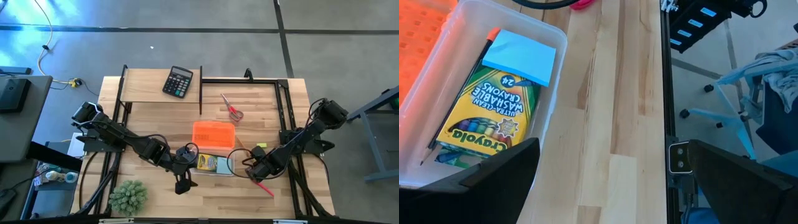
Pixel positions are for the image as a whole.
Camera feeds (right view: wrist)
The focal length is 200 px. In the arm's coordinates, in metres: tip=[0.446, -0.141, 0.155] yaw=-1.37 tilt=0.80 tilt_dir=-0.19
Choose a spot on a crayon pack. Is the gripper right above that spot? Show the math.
Crayon pack: at (483, 115)
Going straight down, the gripper lands at: (561, 174)
Error right in the image ≈ -0.093 m
Error up in the image ≈ 0.055 m
Image right, in the arm's axes = (cos(yaw), sin(yaw)) = (cos(-1.37), sin(-1.37)) = (0.199, -0.980)
Image up, in the arm's axes = (-sin(yaw), cos(yaw)) = (0.980, 0.199)
Move = error right × image right + error up × image up = -0.093 × (0.199, -0.980) + 0.055 × (0.980, 0.199) = (0.035, 0.102) m
New position = tip + move = (0.446, -0.141) + (0.035, 0.102) = (0.481, -0.039) m
Distance to move = √(0.035² + 0.102²) = 0.108 m
Lined up (within 0.02 m)? 0.108 ≥ 0.02, so no
